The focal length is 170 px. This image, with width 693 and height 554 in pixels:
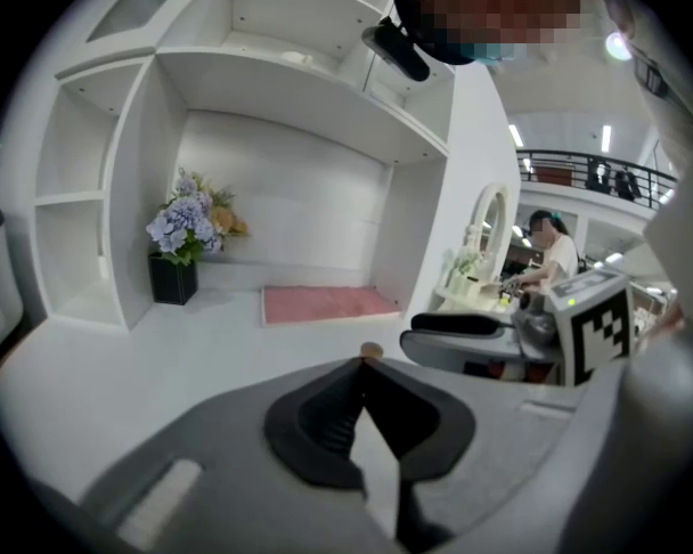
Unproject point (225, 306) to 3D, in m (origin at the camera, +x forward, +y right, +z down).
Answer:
(0.511, -0.408, 0.098)

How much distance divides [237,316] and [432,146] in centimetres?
89.3

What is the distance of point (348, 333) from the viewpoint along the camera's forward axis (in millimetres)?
523

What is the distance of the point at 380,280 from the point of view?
0.860 m

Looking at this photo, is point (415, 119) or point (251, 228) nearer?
point (415, 119)

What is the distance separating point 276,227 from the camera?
67.9 cm

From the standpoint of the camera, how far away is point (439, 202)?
57.4cm

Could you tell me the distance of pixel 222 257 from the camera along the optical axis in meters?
0.621

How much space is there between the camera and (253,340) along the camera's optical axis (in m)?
0.407

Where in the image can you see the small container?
(373, 352)

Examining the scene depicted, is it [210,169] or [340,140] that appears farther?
[340,140]

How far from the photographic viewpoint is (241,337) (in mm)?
402

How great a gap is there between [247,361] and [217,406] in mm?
353

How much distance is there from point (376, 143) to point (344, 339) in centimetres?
76.5

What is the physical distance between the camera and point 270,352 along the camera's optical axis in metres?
0.382

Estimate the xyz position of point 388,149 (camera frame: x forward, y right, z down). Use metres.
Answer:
(0.631, 0.176, -0.552)

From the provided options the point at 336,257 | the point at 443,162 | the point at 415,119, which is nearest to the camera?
the point at 415,119

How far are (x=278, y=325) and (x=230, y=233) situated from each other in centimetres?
40.6
